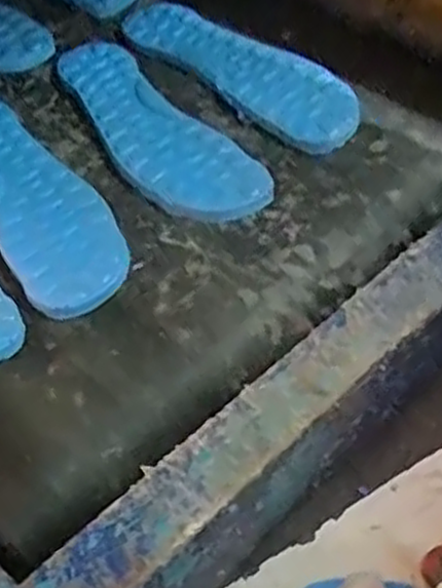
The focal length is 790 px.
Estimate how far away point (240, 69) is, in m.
0.66
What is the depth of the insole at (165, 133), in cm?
61.4
